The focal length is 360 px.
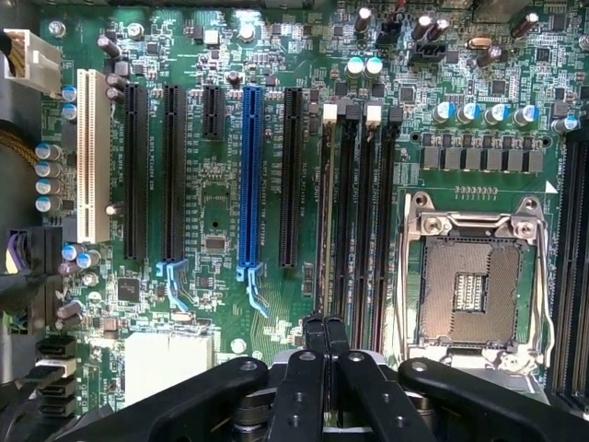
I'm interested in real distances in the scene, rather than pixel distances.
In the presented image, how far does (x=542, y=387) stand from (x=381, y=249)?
114mm

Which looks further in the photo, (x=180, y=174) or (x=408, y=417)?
(x=180, y=174)

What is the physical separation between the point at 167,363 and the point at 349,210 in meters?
0.127

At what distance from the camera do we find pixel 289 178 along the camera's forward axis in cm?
18.5

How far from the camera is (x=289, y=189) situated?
0.186 m

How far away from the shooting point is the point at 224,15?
18.6 cm

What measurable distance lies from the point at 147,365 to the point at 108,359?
2.6 centimetres

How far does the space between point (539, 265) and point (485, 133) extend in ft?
0.245

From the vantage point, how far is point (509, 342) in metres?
0.189

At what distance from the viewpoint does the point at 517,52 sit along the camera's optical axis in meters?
0.181

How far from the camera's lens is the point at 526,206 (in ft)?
0.613

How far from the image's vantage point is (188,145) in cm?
19.1

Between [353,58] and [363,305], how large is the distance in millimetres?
125

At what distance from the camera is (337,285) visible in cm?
19.1

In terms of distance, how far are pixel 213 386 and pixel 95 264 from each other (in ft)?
0.450

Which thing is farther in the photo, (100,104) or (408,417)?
(100,104)

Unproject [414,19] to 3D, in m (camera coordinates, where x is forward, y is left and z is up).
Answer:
(0.182, -0.061, 0.104)

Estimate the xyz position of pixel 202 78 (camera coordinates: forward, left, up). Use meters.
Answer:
(0.188, 0.047, 0.076)

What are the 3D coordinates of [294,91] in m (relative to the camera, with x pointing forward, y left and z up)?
(0.178, -0.001, 0.066)

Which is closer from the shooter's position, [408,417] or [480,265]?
[408,417]

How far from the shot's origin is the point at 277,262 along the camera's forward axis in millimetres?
193
